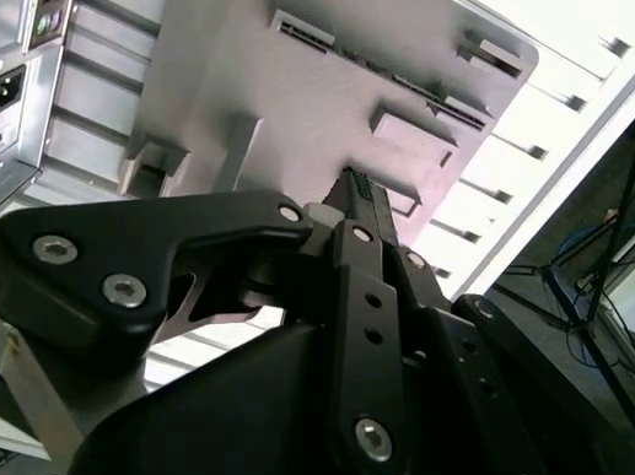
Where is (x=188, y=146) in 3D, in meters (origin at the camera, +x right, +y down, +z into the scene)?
(-0.088, -0.062, 0.332)

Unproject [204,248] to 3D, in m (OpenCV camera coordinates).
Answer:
(-0.022, 0.002, 0.097)

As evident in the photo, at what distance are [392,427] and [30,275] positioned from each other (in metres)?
0.06

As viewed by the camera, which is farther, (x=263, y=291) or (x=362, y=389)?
(x=263, y=291)

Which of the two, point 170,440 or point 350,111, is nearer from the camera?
point 170,440

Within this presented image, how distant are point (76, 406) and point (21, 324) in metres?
0.02

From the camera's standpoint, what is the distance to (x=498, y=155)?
1.111ft

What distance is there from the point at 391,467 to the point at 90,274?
53mm

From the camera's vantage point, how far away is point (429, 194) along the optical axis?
0.35 meters

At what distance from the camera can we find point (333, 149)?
0.33 metres

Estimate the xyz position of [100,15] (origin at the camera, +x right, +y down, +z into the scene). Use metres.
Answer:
(-0.131, -0.134, 0.290)

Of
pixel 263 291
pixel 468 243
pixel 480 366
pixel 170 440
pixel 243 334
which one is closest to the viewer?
pixel 170 440

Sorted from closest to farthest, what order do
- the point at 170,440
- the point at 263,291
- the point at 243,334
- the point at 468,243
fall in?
the point at 170,440 < the point at 263,291 < the point at 468,243 < the point at 243,334

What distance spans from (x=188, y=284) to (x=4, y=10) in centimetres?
19.5

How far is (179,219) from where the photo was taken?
0.322ft

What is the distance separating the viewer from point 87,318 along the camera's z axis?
0.07m

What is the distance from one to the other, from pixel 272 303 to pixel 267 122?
22.7 centimetres

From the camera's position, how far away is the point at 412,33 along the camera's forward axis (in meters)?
0.29

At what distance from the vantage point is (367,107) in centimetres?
31.4

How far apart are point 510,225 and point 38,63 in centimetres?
34.0

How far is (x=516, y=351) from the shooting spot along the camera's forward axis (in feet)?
0.36

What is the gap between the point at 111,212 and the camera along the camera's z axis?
9.0cm

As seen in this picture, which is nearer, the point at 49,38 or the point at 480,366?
the point at 480,366
